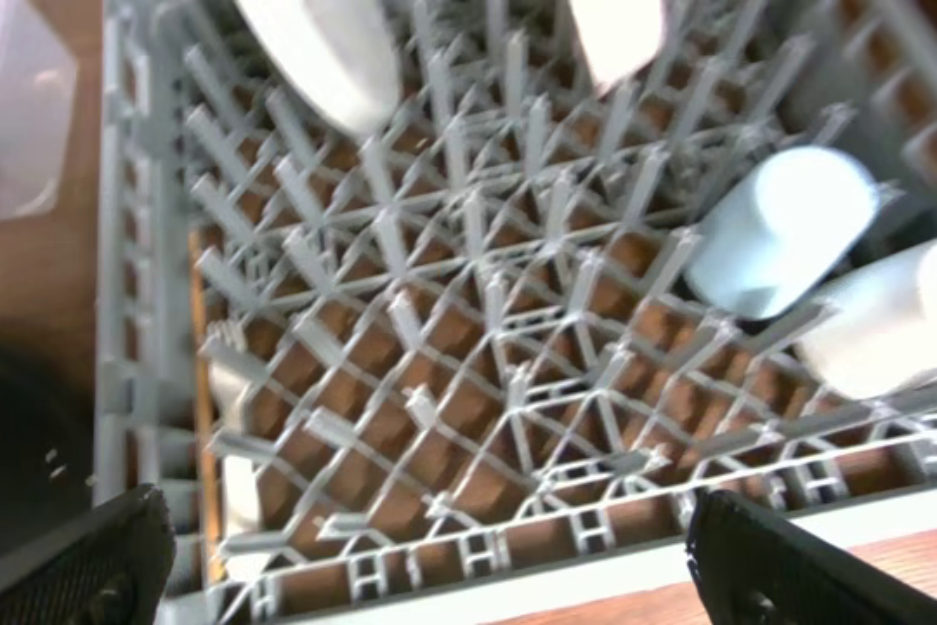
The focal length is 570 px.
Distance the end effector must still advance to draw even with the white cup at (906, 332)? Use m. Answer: 0.180 meters
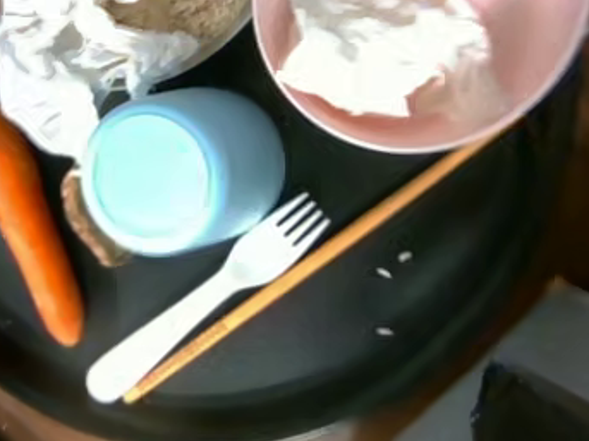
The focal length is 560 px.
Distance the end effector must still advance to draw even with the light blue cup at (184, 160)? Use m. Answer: 0.112 meters
